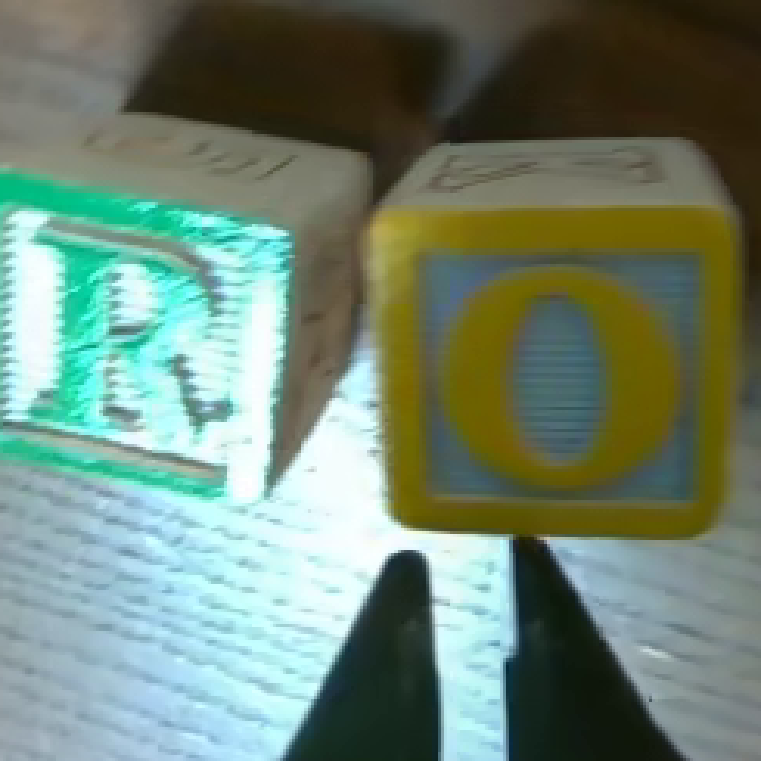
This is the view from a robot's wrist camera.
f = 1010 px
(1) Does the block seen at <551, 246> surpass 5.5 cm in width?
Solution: Nope
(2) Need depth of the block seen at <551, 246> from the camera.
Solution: The range from the camera to the block seen at <551, 246> is 8.1 cm.
